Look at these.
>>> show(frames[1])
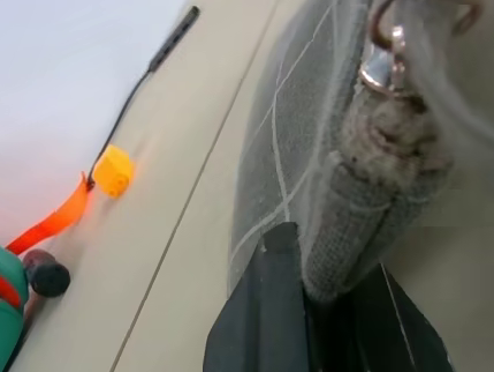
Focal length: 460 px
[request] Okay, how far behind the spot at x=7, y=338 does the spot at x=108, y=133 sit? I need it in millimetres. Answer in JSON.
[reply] {"value_mm": 230}
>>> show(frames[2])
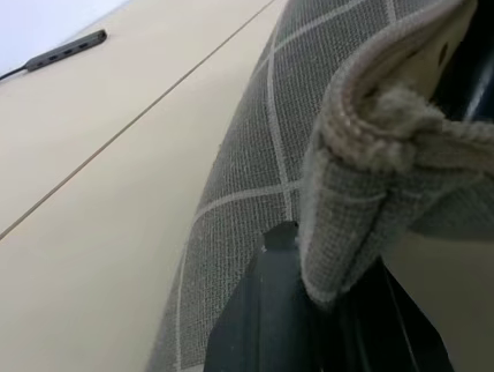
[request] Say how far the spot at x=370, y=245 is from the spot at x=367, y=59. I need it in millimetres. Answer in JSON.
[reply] {"value_mm": 26}
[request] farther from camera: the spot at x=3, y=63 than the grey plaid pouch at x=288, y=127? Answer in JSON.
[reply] {"value": true}
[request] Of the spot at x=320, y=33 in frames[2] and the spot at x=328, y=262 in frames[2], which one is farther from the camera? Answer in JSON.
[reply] {"value": "spot at x=320, y=33 in frames[2]"}
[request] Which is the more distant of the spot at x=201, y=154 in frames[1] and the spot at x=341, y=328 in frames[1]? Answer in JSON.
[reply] {"value": "spot at x=201, y=154 in frames[1]"}
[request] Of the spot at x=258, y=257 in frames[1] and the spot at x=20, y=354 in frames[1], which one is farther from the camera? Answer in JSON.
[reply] {"value": "spot at x=20, y=354 in frames[1]"}
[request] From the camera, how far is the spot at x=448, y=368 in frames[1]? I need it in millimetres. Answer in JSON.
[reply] {"value_mm": 59}
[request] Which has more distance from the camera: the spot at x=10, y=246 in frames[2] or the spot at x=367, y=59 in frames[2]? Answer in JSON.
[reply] {"value": "spot at x=10, y=246 in frames[2]"}
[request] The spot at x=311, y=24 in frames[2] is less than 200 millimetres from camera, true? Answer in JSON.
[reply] {"value": true}
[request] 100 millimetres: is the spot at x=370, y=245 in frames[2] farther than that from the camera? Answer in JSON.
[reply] {"value": false}
